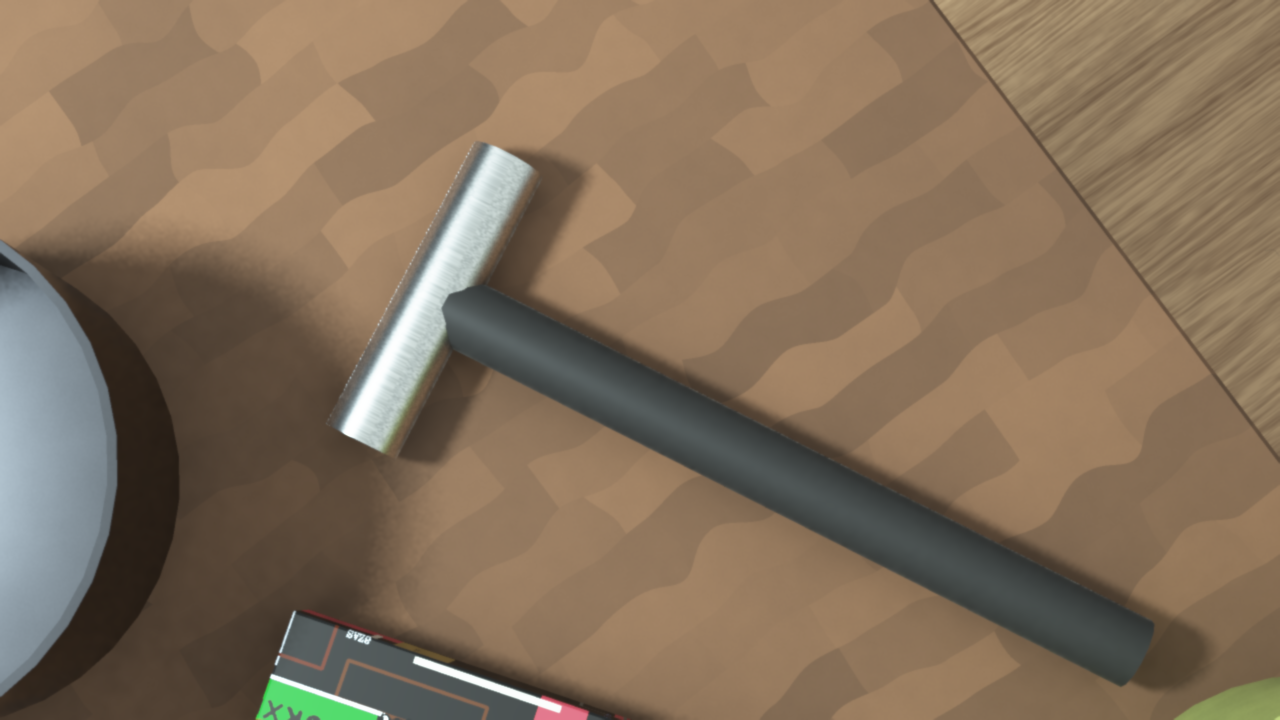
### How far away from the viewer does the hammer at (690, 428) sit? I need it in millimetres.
675 mm

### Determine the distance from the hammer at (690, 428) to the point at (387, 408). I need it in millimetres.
102 mm

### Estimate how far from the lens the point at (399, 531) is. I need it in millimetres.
696 mm

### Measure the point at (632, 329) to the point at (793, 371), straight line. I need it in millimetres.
58 mm

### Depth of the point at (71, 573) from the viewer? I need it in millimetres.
690 mm

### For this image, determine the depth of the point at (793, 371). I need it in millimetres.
703 mm

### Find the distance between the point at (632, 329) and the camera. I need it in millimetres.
705 mm

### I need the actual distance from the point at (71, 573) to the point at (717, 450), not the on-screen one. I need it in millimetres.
226 mm

